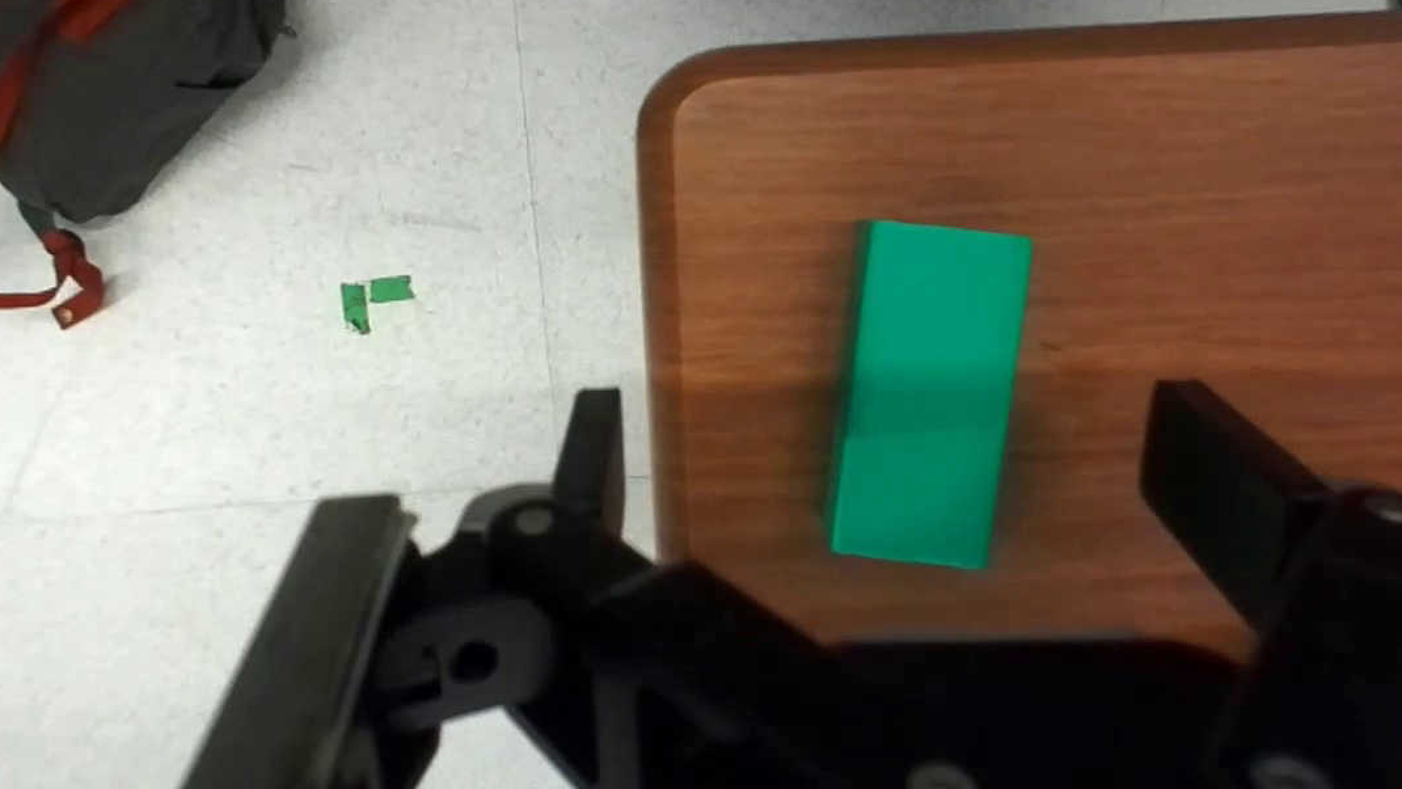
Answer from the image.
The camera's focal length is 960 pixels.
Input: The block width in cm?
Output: About 2.9 centimetres.
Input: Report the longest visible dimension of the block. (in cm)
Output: About 6.0 centimetres.
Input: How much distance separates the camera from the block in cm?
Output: About 16.7 centimetres.
